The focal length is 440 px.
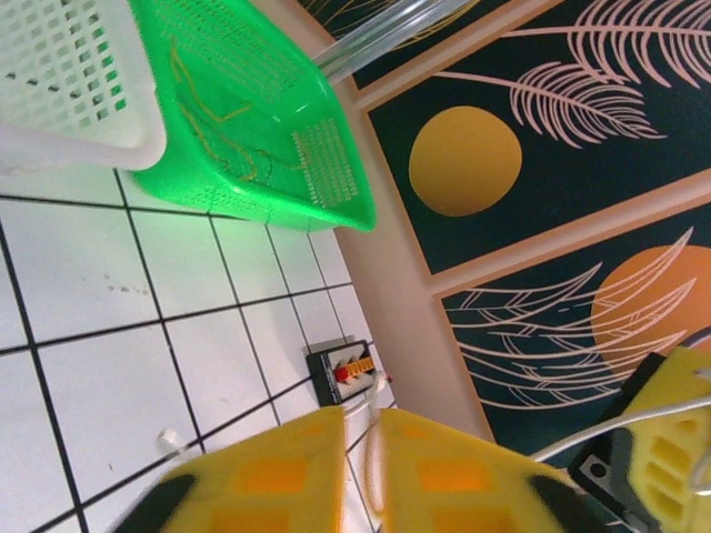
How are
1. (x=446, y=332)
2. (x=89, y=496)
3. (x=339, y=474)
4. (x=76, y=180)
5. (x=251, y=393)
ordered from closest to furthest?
(x=339, y=474) → (x=89, y=496) → (x=76, y=180) → (x=251, y=393) → (x=446, y=332)

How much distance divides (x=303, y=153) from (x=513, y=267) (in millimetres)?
371

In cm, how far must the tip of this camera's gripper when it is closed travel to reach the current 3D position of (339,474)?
2.7

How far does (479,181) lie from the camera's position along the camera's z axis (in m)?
0.705

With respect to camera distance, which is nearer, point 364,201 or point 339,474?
point 339,474

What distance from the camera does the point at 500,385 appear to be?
2.307 ft

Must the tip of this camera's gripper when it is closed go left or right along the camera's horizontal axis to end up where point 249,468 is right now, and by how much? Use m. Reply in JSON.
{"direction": "left", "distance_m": 0.018}

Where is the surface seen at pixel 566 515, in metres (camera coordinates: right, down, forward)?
(0.027, 0.031, 0.055)

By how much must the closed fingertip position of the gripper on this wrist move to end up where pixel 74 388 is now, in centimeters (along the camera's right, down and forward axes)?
(-17.9, 4.2, 18.4)

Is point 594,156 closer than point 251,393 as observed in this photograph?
No

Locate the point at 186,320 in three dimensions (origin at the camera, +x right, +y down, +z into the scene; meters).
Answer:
(-0.145, 0.044, 0.380)

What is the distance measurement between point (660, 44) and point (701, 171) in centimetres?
18.3

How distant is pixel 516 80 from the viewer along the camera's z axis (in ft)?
2.213

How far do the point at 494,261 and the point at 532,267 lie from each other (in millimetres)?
57

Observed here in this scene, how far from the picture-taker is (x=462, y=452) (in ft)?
0.235

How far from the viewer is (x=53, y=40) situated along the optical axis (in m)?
0.287

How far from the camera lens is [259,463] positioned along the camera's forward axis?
71 mm

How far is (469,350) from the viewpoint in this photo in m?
0.720

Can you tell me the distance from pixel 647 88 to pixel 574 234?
0.221 metres

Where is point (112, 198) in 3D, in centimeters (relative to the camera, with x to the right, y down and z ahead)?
(-19.7, -5.8, 35.7)

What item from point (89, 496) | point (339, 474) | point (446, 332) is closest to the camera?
point (339, 474)

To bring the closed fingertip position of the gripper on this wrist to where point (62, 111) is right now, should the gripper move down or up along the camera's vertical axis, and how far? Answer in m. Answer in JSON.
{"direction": "up", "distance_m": 0.137}

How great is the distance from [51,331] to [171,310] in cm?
10.0

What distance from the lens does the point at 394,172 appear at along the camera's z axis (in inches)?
29.84

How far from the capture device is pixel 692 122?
587 mm

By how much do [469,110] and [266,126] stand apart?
32.5cm
